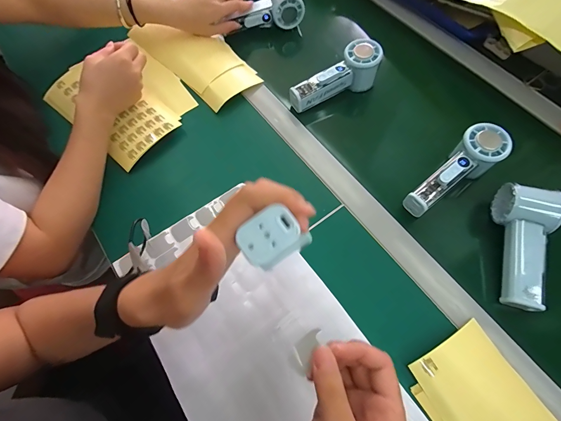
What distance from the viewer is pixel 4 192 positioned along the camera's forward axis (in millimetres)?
364

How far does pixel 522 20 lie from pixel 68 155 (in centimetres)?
65.0

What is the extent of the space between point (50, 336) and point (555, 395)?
1.690ft

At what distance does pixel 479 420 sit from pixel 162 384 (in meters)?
0.362

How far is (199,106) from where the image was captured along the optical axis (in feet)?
1.651

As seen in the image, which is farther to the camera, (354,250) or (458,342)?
(354,250)

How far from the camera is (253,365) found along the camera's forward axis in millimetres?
336

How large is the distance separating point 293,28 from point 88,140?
416 mm

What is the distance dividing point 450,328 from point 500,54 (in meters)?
0.488

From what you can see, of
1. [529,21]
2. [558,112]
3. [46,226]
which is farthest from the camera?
[558,112]

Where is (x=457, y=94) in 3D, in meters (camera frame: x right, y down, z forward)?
(0.488, -0.319, 0.850)

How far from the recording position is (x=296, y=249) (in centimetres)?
31.9

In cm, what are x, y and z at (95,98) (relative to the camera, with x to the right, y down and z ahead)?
(-24.9, -15.1, 41.5)

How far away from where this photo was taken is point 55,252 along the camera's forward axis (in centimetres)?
37.3

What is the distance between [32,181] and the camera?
40.5 cm

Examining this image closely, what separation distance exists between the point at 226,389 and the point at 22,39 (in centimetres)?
60.4

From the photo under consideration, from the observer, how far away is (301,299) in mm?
358

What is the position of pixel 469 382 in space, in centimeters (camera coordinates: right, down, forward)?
(19.9, 18.1, 32.7)

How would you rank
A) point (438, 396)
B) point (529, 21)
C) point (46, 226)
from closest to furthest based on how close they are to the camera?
1. point (438, 396)
2. point (46, 226)
3. point (529, 21)

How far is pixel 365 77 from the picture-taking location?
0.495 meters

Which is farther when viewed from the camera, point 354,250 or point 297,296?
point 354,250

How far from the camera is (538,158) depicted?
1.743ft

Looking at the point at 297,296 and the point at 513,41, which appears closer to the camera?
the point at 297,296
